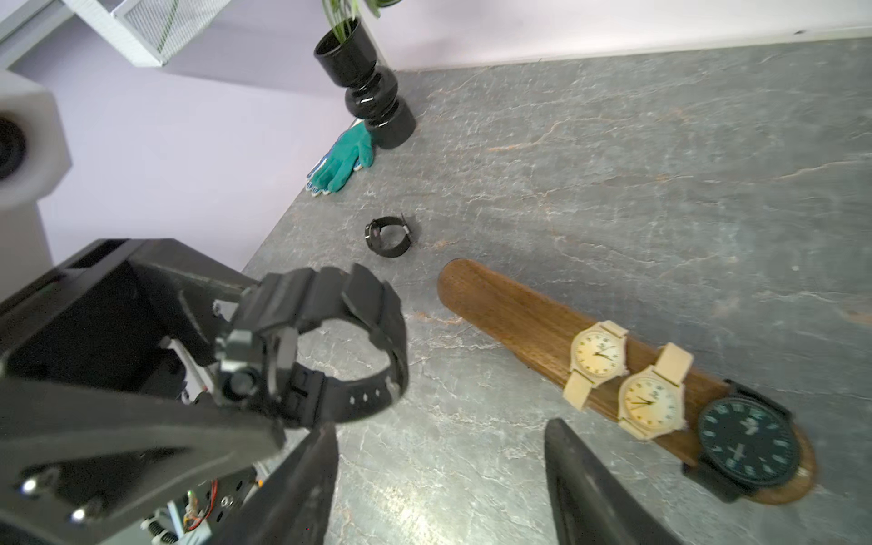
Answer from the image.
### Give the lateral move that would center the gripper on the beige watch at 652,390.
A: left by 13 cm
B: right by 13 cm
B: right by 13 cm

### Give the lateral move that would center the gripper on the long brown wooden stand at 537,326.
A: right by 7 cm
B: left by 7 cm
A: right by 7 cm

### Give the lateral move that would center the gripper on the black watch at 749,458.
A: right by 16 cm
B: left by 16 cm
A: right by 16 cm

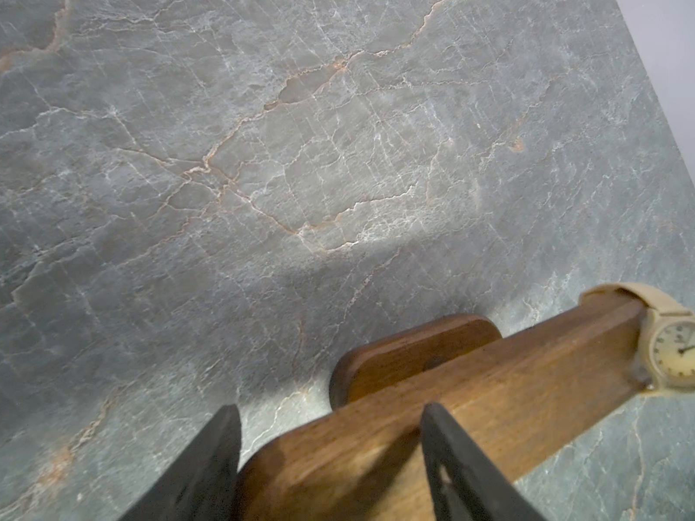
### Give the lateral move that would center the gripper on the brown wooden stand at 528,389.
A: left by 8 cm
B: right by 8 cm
B: right by 8 cm

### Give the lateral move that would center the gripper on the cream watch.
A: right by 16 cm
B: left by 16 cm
A: right by 16 cm

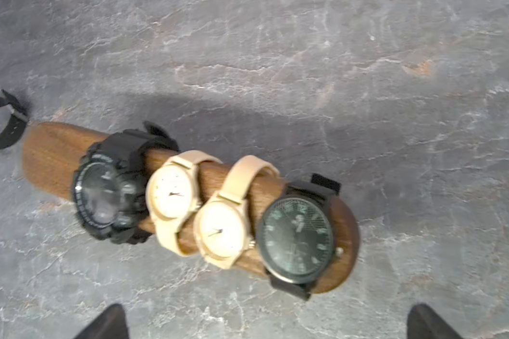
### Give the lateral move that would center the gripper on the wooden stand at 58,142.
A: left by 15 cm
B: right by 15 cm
A: left by 15 cm

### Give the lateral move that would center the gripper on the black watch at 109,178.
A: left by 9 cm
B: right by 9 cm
A: left by 9 cm

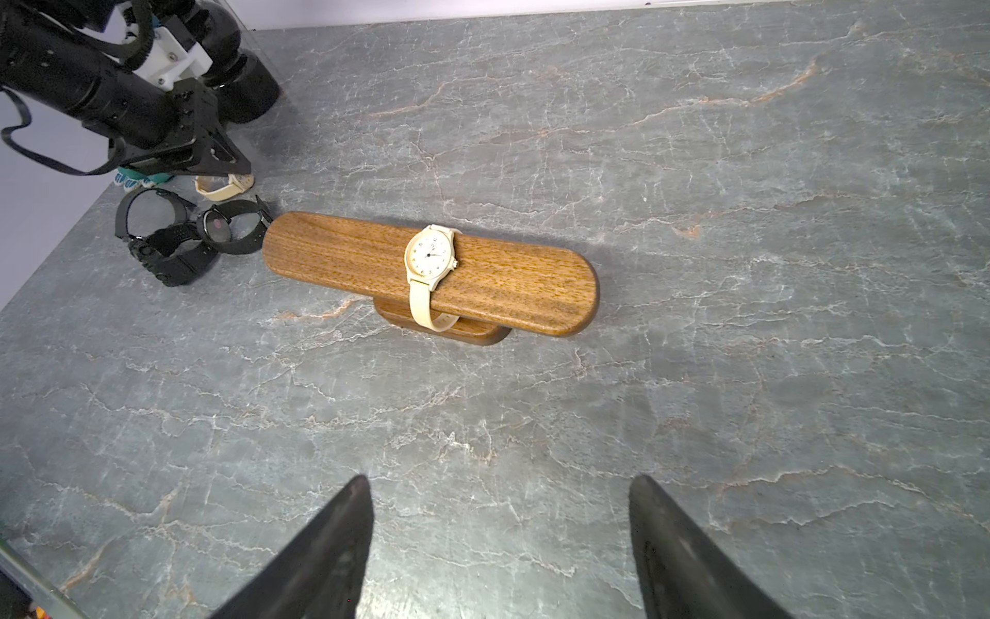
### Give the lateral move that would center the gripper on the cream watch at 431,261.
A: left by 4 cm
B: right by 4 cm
A: left by 4 cm

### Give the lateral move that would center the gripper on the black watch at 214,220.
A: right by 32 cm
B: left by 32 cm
B: left by 32 cm

